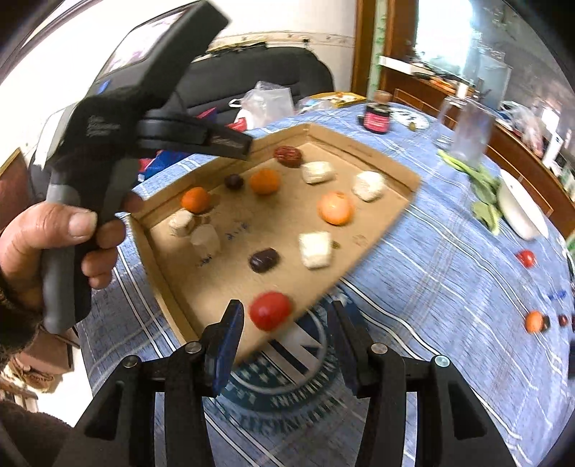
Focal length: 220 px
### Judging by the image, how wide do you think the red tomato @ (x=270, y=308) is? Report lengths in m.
0.031 metres

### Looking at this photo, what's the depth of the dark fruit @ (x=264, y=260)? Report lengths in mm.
189 millimetres

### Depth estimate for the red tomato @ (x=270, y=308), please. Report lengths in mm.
153 millimetres

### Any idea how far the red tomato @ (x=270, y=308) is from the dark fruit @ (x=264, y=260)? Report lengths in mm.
49 millimetres

